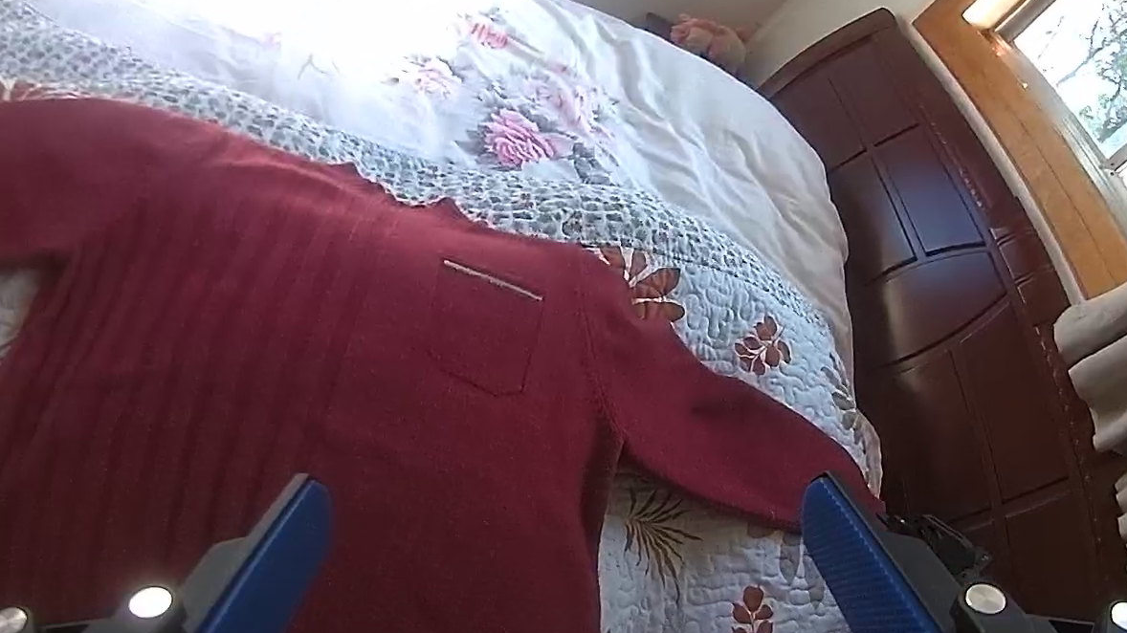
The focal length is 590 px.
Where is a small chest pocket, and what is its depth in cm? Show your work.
Position in the image: (483, 333)
Opposite edges: (432, 315), (534, 344)
Span in pixels = √((534 - 432)² + (344 - 315)²) = 106 px
Physical span ≈ 8.3 cm
Distance = focal length · physical span / span in pixels = 590 · 8.3 / 106 = 46.2 cm
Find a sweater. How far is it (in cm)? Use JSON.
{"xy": [239, 319], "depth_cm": 33.3}
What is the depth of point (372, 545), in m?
0.317
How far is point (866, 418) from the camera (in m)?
1.011
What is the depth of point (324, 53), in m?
0.822
